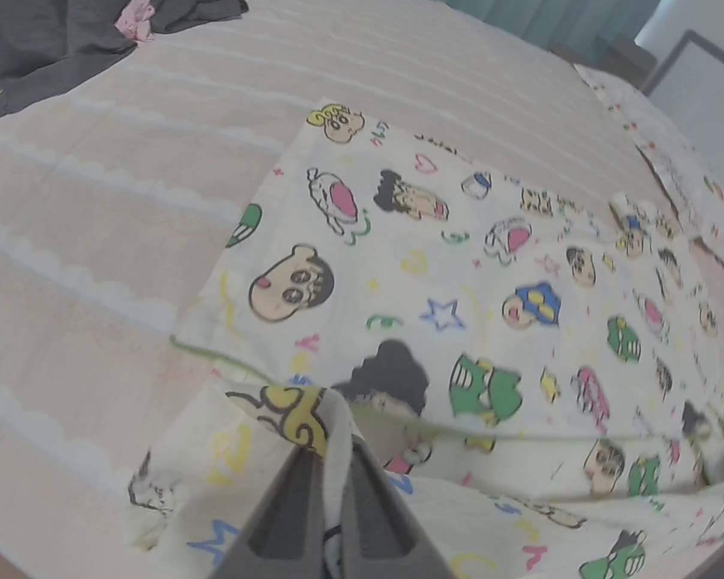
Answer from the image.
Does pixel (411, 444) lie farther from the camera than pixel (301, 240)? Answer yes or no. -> No
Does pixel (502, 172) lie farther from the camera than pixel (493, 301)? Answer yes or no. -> Yes
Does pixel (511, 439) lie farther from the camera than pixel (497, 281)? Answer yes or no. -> No
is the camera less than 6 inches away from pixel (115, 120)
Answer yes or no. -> No
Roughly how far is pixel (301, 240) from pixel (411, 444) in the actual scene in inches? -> Looks like 5.0 inches.
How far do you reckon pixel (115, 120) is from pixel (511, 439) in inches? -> It comes to 14.6 inches.
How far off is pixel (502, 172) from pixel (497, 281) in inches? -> My estimate is 5.8 inches.
